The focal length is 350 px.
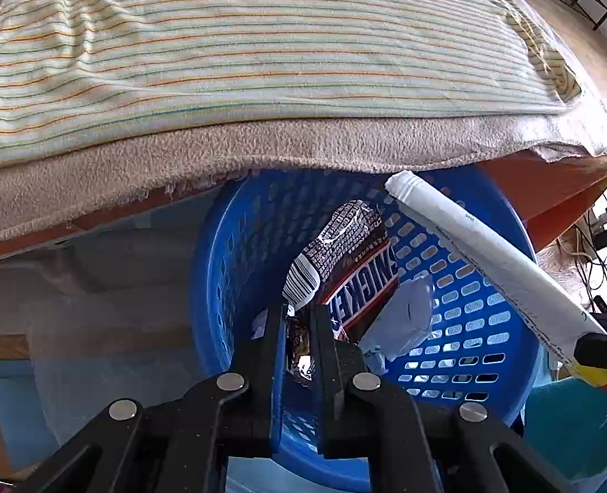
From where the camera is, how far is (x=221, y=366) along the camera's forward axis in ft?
0.530

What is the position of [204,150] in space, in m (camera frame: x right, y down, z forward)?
(-0.041, -0.040, 0.136)

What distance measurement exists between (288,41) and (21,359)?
0.471m

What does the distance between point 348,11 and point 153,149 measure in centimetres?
15.9

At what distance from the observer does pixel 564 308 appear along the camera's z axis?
4.66 inches

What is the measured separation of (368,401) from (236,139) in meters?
0.114

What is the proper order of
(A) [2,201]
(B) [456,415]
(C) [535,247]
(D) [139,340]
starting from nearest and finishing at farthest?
(B) [456,415] → (A) [2,201] → (D) [139,340] → (C) [535,247]

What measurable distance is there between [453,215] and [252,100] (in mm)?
98

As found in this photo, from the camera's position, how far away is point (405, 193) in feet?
0.447

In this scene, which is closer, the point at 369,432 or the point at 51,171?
the point at 369,432

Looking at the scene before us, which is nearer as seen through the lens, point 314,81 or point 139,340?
point 314,81

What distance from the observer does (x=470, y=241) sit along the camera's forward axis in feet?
0.434

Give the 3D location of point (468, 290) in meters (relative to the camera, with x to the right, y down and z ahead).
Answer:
(0.152, 0.043, 0.294)

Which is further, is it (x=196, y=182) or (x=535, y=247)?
(x=535, y=247)

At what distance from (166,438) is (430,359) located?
30.3 cm

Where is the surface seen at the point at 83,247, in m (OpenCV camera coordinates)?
(-0.291, 0.005, 0.392)

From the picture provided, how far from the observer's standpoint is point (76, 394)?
12.95 inches

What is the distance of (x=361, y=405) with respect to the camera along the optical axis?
2.83 inches

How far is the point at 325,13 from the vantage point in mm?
184

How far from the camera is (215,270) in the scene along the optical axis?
19.0 cm

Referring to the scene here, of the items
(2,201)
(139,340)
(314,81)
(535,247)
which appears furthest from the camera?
(535,247)

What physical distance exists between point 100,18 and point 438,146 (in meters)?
0.211

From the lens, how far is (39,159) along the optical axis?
116 mm
